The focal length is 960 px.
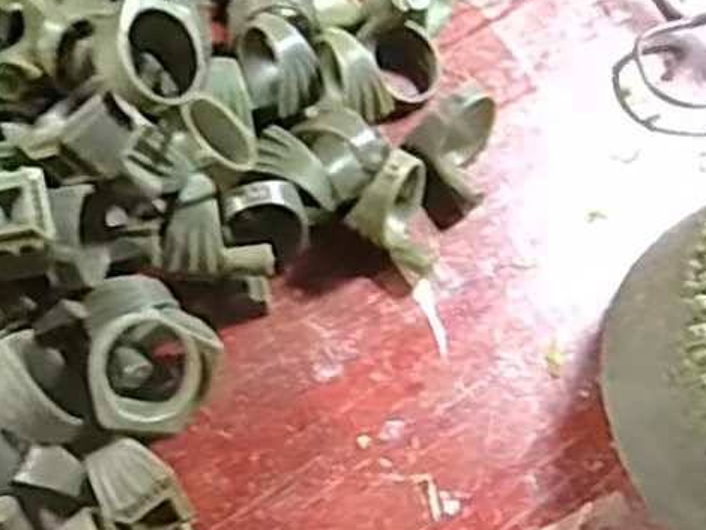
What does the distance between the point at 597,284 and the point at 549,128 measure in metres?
0.05

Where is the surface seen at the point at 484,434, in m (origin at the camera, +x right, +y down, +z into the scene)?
(0.032, 0.042, 0.235)

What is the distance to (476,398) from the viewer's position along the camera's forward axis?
0.24m

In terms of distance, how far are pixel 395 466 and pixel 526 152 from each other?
0.324 feet

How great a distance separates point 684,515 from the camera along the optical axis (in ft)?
0.74

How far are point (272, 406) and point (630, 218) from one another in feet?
0.36

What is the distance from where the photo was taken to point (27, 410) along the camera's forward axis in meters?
0.19

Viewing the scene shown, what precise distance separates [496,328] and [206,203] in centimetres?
8.1

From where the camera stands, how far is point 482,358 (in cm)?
24.4

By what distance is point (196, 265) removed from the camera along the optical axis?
8.89 inches

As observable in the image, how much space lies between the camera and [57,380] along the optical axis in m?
0.21

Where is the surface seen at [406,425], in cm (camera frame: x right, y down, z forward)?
(1.3, 3.9, 23.4)

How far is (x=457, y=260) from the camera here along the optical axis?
0.836ft

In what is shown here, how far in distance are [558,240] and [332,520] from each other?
97 millimetres

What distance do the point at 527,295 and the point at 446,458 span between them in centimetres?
5.0

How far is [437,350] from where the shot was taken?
0.798ft

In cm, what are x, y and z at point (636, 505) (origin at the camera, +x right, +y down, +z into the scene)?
(6.7, 5.7, 23.3)

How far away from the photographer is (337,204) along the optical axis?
0.24 m
